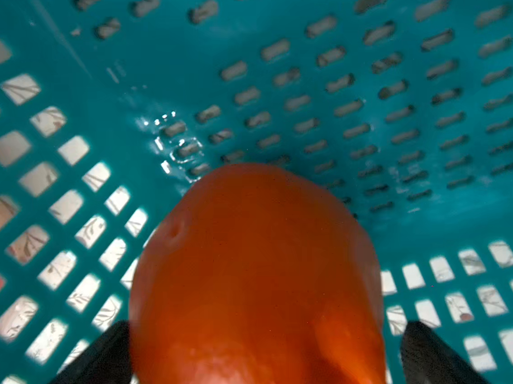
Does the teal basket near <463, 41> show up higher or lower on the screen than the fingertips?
higher

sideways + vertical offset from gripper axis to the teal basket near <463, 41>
right: 6 cm, up: 8 cm

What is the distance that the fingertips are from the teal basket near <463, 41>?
roughly 10 cm

